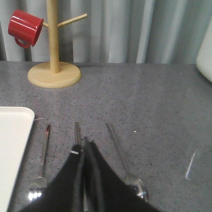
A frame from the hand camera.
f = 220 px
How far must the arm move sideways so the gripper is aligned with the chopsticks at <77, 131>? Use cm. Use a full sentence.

Compared with the fingertips, the chopsticks at <77, 131> sits off to the side by 1.2 cm to the left.

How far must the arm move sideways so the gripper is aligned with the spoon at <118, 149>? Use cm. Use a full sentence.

Compared with the fingertips, the spoon at <118, 149> sits off to the side by 6.0 cm to the right.

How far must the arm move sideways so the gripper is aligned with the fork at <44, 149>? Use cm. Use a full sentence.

Compared with the fingertips, the fork at <44, 149> sits off to the side by 6.9 cm to the left.

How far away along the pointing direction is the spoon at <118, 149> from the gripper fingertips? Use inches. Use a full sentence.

To be level with the spoon at <118, 149>, the gripper must still advance 9.1 in.

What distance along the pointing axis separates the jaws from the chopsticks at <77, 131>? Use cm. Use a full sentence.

The along-axis distance from the fingertips to the chopsticks at <77, 131> works out to 27.7 cm.

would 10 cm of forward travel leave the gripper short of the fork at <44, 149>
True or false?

True

